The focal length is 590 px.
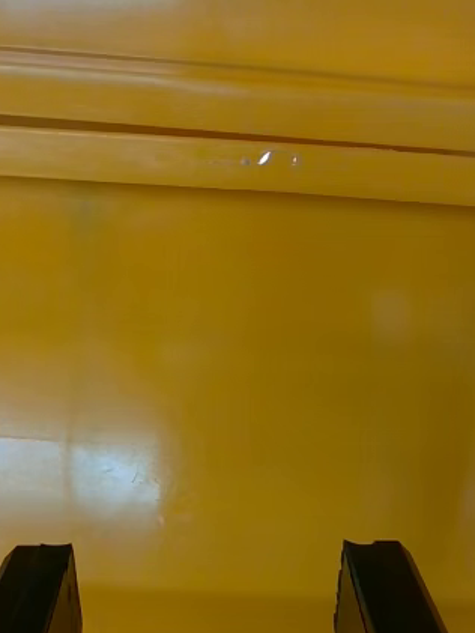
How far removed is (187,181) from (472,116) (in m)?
0.09

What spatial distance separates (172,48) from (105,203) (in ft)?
0.22

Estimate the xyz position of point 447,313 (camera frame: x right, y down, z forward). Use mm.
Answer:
(94, -2, 269)

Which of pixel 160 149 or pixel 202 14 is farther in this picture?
pixel 202 14

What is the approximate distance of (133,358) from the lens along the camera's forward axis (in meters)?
0.27

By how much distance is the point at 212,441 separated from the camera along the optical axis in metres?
0.29

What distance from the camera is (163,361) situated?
0.891ft

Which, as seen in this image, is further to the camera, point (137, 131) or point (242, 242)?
point (242, 242)

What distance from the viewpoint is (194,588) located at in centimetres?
32.4

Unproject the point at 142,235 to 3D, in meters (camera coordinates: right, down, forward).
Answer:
(-0.041, -0.035, 0.248)

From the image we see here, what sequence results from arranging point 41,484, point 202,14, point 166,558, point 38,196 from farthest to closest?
point 166,558
point 41,484
point 38,196
point 202,14

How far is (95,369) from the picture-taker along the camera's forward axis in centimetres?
27.2

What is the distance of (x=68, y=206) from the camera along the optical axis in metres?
0.24

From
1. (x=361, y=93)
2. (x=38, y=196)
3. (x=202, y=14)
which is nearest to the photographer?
(x=361, y=93)

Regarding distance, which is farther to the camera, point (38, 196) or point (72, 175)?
point (38, 196)

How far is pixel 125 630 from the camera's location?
1.092ft

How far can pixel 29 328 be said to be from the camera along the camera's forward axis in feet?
0.86

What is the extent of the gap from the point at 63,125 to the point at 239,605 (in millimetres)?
271

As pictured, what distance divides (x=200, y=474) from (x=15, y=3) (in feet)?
0.73

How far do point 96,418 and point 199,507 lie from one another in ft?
0.23

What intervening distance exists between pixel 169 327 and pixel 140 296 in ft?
0.06

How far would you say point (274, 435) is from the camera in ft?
0.95

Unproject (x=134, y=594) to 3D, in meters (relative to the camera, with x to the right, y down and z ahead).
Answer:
(-0.056, 0.150, 0.324)
